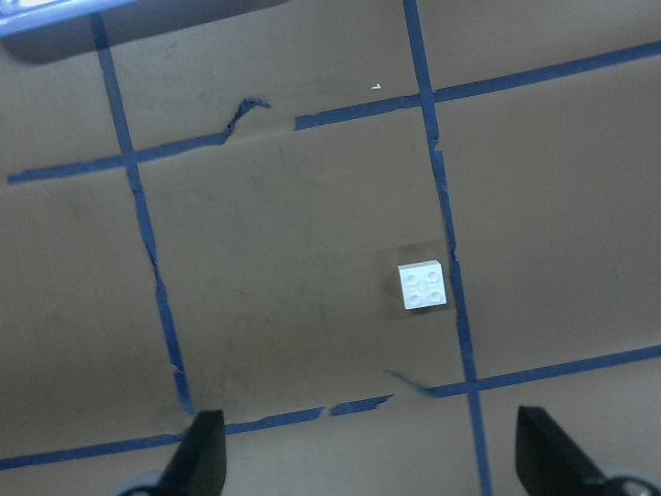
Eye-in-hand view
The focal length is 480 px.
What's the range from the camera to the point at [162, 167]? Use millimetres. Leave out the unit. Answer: 381
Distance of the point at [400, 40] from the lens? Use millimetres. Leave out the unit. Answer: 367
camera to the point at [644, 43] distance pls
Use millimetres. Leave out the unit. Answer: 365
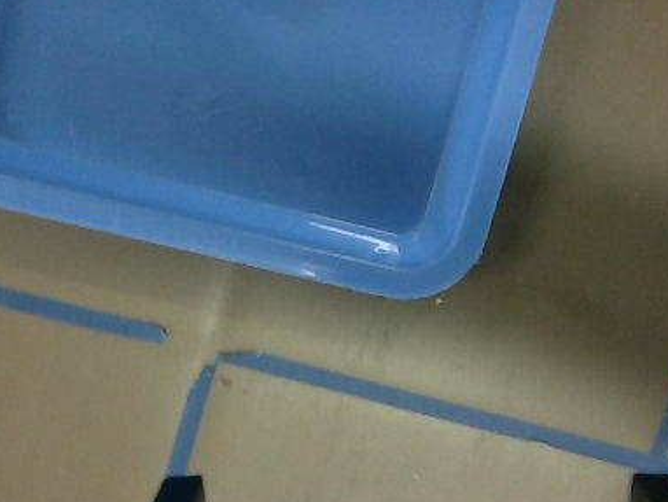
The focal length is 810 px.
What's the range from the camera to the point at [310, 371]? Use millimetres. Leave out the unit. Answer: 435
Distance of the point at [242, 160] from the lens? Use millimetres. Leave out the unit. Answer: 404
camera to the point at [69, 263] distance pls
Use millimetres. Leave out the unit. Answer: 420
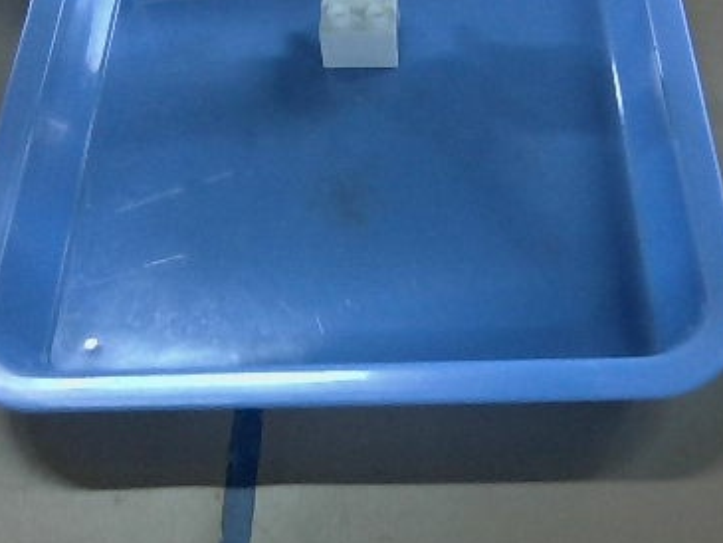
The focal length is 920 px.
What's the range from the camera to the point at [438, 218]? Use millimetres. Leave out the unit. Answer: 354
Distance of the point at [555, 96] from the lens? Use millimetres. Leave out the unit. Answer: 384
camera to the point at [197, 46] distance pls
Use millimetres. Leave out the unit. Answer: 418
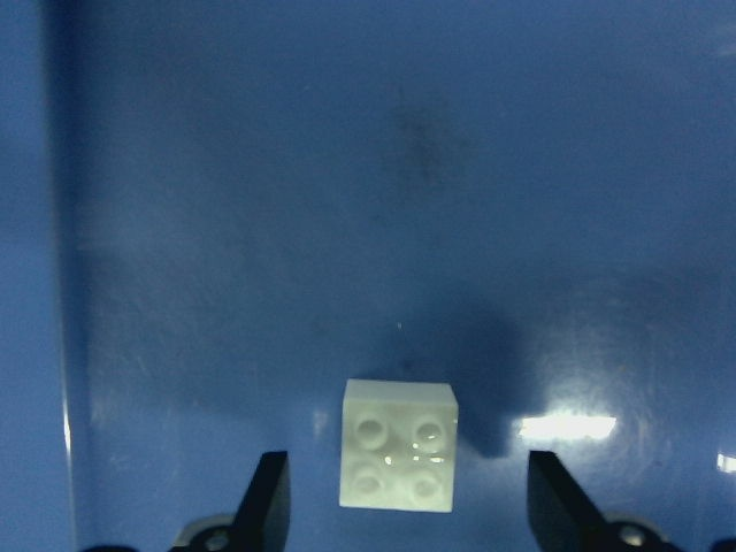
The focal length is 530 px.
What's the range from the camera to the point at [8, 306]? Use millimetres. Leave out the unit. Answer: 149
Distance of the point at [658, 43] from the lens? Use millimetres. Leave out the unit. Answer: 155
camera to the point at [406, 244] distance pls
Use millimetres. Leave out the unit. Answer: 163
